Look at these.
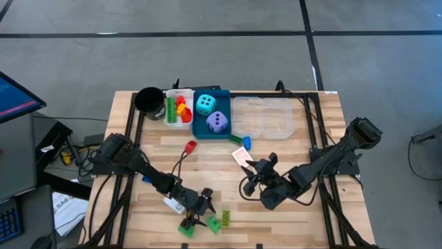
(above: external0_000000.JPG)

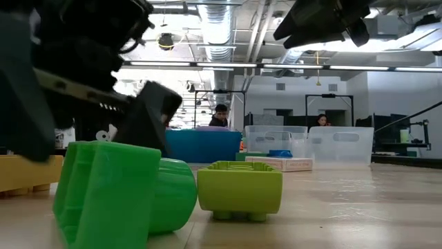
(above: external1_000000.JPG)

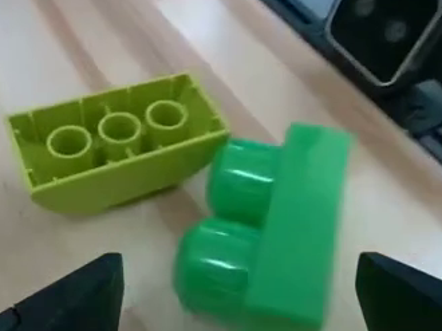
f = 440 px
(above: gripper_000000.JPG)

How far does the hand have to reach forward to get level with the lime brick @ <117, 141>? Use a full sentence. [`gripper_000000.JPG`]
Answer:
The approach-axis offset between the TCP and the lime brick @ <117, 141> is 1.2 in.
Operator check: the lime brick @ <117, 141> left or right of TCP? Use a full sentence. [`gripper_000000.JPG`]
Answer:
In the photo, the lime brick @ <117, 141> is found to the left of the gripper.
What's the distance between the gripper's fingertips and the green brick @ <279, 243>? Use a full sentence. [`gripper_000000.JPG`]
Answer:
The distance from the fingertips to the green brick @ <279, 243> is 0.4 in.
